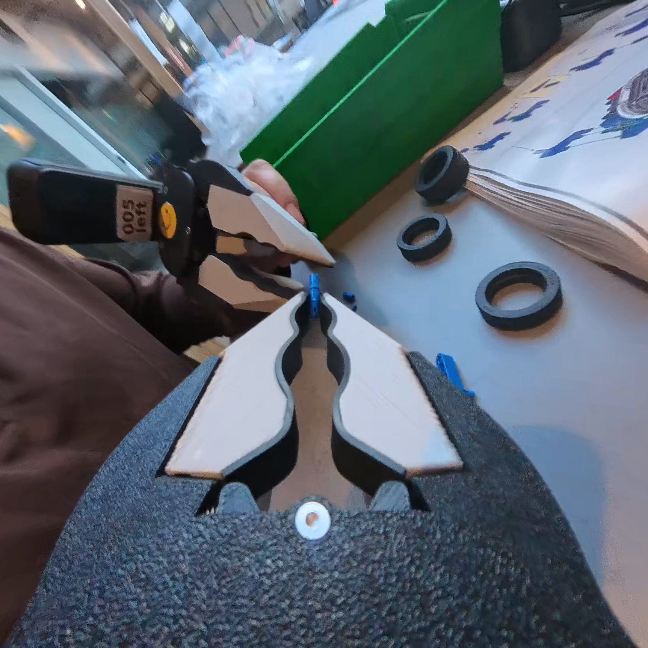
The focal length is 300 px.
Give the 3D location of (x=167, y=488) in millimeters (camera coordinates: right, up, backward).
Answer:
(-31, -33, -59)

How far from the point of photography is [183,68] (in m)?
4.404

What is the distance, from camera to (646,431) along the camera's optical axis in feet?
0.424

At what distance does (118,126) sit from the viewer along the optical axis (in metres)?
4.803

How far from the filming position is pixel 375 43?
428 millimetres

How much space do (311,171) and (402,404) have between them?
29.6cm

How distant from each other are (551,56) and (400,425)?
0.427 m

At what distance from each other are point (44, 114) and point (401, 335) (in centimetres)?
537.3

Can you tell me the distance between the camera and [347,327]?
11.0 centimetres

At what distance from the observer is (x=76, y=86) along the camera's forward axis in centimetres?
457.8

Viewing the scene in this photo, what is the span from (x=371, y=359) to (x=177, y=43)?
637.2cm

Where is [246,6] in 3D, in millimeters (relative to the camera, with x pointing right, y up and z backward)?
(-1206, 4917, -4747)

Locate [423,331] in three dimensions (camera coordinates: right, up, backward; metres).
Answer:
(0.071, -0.006, -0.219)

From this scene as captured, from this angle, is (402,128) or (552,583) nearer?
(552,583)

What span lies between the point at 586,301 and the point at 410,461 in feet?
0.548

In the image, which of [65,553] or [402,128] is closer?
[65,553]

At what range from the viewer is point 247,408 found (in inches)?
3.02

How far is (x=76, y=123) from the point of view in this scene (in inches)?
152.40

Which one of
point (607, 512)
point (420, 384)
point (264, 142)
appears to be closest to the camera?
point (420, 384)

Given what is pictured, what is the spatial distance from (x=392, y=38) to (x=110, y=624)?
0.599 metres

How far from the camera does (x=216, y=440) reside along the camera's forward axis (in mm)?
68

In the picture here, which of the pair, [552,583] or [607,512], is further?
[607,512]

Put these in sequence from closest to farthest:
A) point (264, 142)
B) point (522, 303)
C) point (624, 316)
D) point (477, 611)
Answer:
1. point (477, 611)
2. point (624, 316)
3. point (522, 303)
4. point (264, 142)
